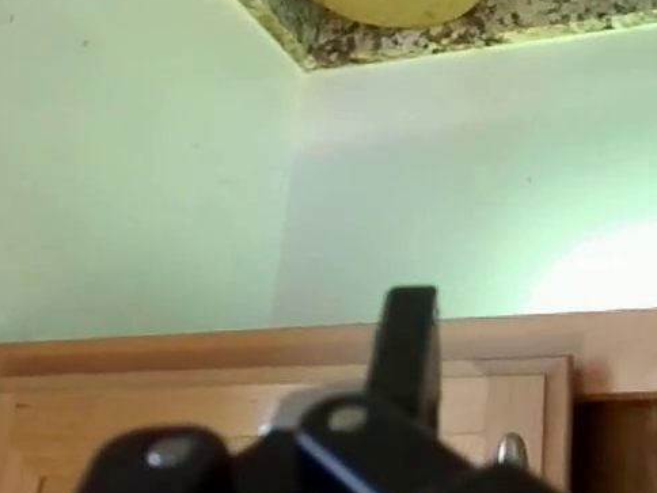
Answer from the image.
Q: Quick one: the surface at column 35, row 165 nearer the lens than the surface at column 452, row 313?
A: yes
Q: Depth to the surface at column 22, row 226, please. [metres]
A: The image puts the surface at column 22, row 226 at a depth of 0.724 m.
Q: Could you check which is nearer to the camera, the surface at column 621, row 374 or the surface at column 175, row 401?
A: Looking at the surface at column 621, row 374 and the surface at column 175, row 401, what sits nearer the lens is the surface at column 621, row 374.
